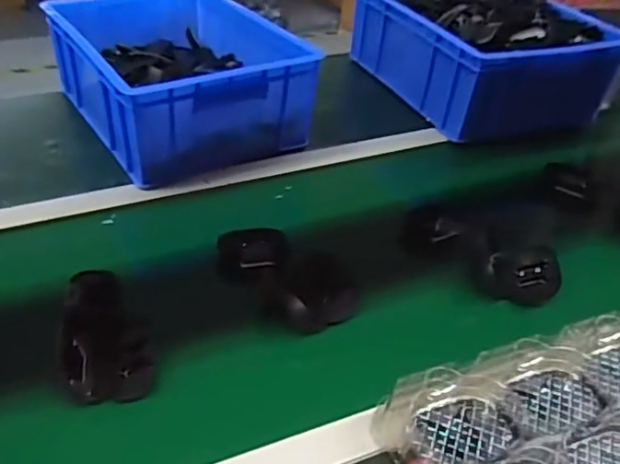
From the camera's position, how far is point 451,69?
0.932 m

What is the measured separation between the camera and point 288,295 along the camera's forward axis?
589 mm

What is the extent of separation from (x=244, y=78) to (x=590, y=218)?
1.696ft

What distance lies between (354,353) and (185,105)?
37.9 cm

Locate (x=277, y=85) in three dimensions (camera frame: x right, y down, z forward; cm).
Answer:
(-4.8, -20.2, 80.7)

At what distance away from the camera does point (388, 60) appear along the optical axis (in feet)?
3.558

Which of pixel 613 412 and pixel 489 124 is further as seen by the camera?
pixel 489 124

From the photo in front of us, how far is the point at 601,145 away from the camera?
1152 millimetres

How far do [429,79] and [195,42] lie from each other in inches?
16.79

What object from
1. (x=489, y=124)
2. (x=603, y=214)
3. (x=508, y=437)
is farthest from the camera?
(x=489, y=124)

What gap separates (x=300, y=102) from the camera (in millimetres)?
848

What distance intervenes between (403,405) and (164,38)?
82.8cm

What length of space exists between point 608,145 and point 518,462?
85.3 centimetres

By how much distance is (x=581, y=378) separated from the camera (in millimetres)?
550

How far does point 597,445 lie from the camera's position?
1.628 ft

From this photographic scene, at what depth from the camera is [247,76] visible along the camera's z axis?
770 millimetres

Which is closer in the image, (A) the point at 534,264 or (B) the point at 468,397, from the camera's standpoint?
(B) the point at 468,397

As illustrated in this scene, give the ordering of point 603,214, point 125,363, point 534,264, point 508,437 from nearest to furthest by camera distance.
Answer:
point 508,437 → point 125,363 → point 534,264 → point 603,214

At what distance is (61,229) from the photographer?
2.388ft

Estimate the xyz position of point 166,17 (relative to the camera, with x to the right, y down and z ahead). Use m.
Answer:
(-0.261, -0.384, 1.034)

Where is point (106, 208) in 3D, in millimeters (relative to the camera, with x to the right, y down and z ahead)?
(-278, -32, 754)

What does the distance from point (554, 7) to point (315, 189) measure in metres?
0.570

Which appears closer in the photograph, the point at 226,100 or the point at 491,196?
the point at 226,100
